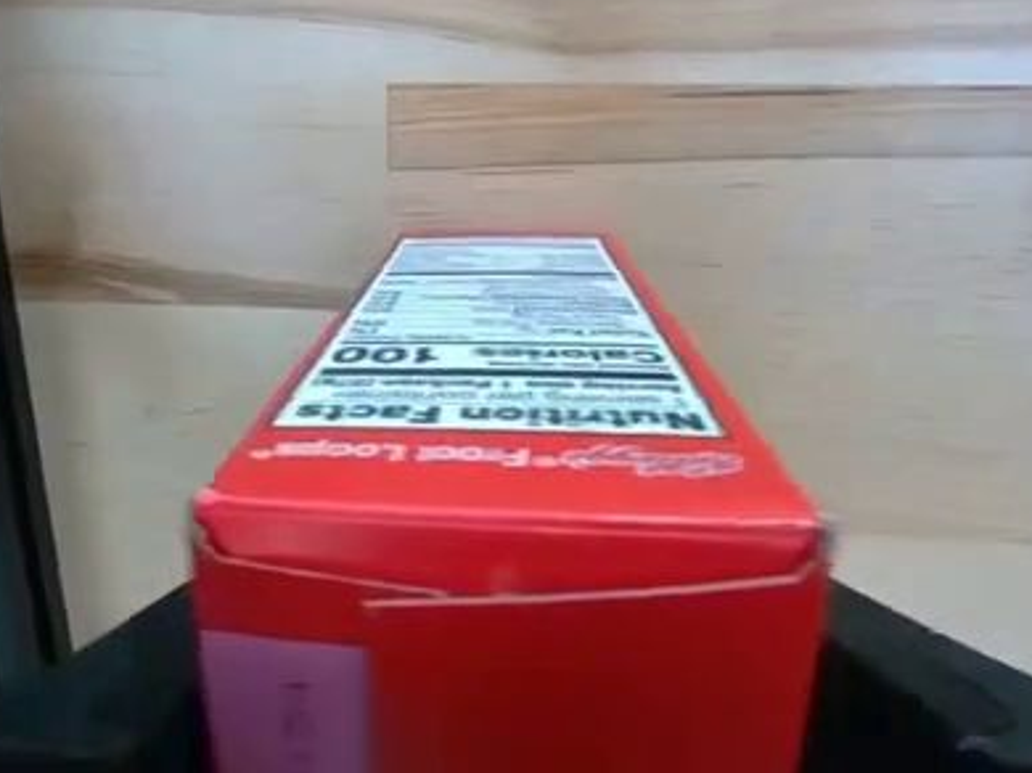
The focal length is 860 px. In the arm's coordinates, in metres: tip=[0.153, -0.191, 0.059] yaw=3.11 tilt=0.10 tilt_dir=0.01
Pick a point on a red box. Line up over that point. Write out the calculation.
Red box: at (512, 583)
Where the gripper would land: (511, 565)
Error right in the picture: about 0.000 m
Error up in the picture: about 0.025 m (as if seen from straight overhead; perspective puts the point's pixel below the landing spot)
Picture right, in the arm's axes = (cos(yaw), sin(yaw)) = (cos(3.11), sin(3.11)) = (-1.000, 0.032)
Picture up, in the arm's axes = (-sin(yaw), cos(yaw)) = (-0.032, -1.000)
Move = error right * picture right + error up * picture up = 0.000 * (-1.000, 0.032) + 0.025 * (-0.032, -1.000) = (-0.001, -0.025) m
Target = tip + move = (0.153, -0.191) + (-0.001, -0.025) = (0.152, -0.216) m
Distance to move = sqrt((-0.001)^2 + (-0.025)^2) = 0.025 m
Lined up before moving (within 0.02 m)? 0.025 >= 0.02, so no
